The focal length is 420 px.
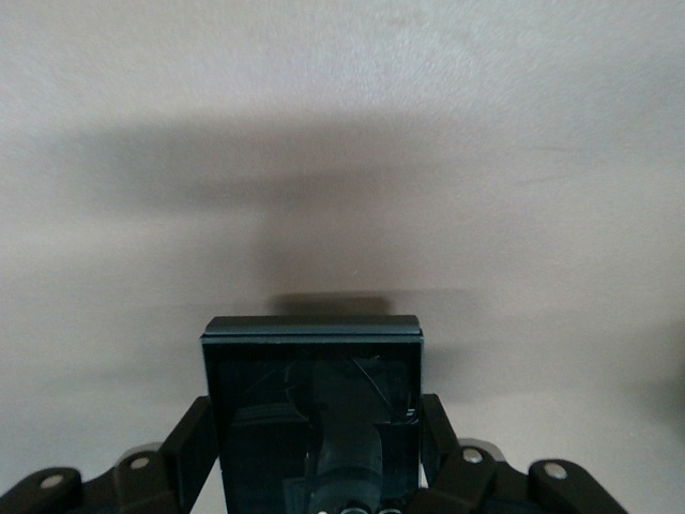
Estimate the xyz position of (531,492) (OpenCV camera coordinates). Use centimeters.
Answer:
(4.6, 5.8, 10.2)

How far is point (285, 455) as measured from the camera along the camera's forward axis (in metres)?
0.140

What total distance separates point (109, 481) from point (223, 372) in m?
0.041

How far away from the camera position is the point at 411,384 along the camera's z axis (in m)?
0.133

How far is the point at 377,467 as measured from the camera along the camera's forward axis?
13.9 centimetres

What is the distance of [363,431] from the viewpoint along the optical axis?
0.137 meters

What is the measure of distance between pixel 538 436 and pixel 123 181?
0.203m

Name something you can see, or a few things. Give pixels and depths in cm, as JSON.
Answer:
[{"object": "phone", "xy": [311, 411], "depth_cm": 13.6}]

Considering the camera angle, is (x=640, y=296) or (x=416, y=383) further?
(x=640, y=296)

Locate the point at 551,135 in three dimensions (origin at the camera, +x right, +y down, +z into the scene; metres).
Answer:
(0.070, -0.042, 0.140)

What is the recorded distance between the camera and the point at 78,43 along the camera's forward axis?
13.1 cm

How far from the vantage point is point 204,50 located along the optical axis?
131 millimetres

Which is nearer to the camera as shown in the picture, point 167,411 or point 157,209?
point 157,209

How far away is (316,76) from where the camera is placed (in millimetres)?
134

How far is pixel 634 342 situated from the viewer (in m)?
0.168

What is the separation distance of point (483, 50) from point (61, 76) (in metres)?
0.137

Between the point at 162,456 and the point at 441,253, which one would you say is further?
the point at 441,253

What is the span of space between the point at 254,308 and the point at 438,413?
0.079 m
